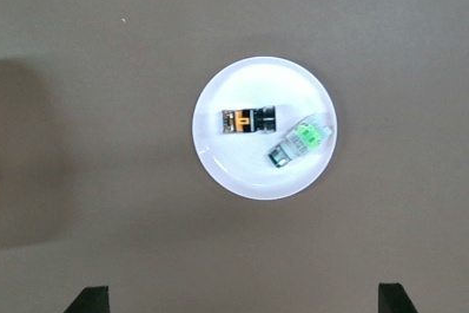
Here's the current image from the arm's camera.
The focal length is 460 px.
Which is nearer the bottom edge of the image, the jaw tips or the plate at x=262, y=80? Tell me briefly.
The jaw tips are nearer the bottom of the image than the plate at x=262, y=80.
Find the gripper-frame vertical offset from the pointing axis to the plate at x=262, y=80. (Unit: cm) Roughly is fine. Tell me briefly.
Shift 7 centimetres up.
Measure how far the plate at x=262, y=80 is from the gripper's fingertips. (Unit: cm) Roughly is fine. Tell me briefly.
44 centimetres in a straight line.
